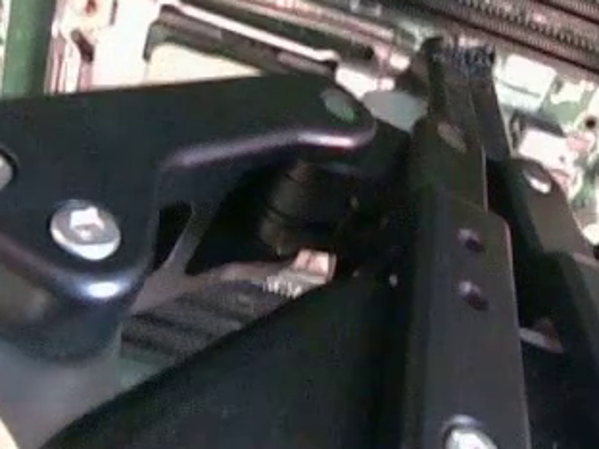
What's the straight distance from the surface at 442,4 over to the surface at 95,66? (in centimetres) Return JSON.
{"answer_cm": 7.7}

What's the straight distance from the surface at 158,321 over to the surface at 196,167? (in centimetres) Return JSON.
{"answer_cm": 13.6}

What's the straight distance from the surface at 396,403 over to the surface at 544,354? (in centimetres) Return JSON.
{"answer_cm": 2.8}

Does the surface at 396,403 appear closer to the camera than the surface at 95,66 in this picture? Return JSON.
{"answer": true}

Quick one: depth of the surface at 442,4? (in centimetres) Return JSON.
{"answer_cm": 15.3}

Need depth of the surface at 196,167 from the camera. (in centimetres) Return JSON.
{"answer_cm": 9.3}

Camera distance of the surface at 544,354? (in centimetres) Return JSON.
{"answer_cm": 8.9}

Which is farther out, the surface at 158,321 or the surface at 396,160? Return JSON.
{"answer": "surface at 158,321"}

